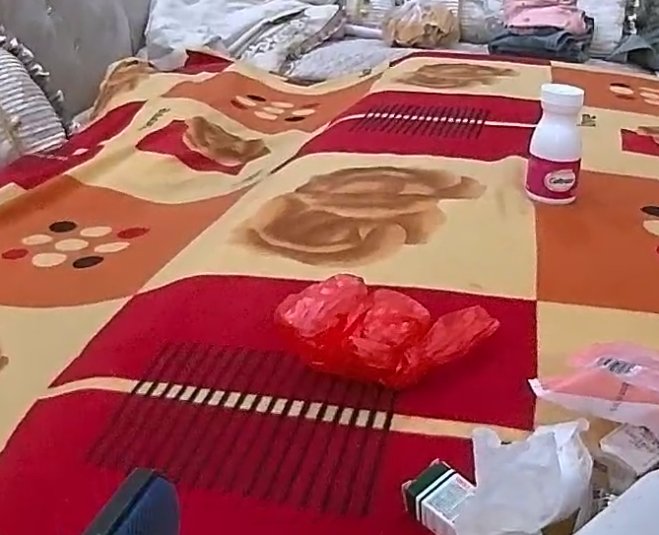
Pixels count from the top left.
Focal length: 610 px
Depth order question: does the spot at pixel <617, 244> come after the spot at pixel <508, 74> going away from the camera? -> No
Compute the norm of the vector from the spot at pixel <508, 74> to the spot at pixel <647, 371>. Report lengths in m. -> About 0.798 metres
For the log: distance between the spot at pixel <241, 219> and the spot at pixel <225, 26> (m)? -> About 1.163 metres
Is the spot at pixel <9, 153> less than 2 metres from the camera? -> Yes
